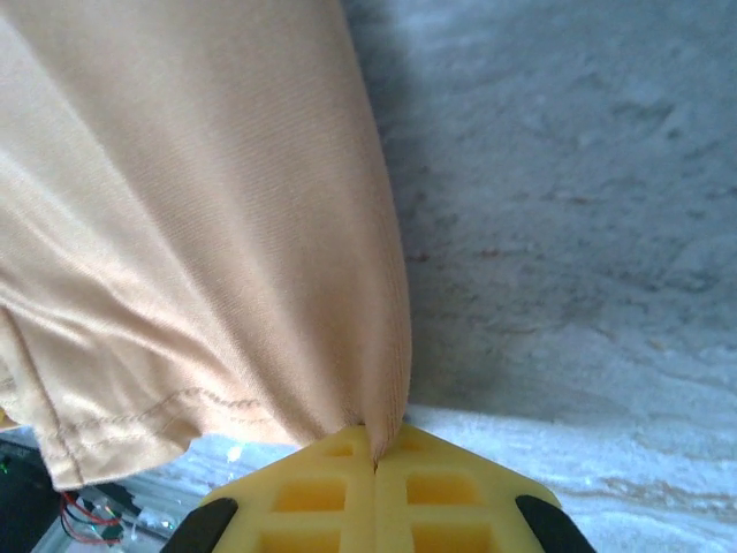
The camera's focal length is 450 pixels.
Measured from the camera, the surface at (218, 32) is 0.05 meters away.
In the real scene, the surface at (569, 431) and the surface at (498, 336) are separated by 0.03 meters, point to point.
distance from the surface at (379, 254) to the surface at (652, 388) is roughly 0.05 meters
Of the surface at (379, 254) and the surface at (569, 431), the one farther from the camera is the surface at (569, 431).
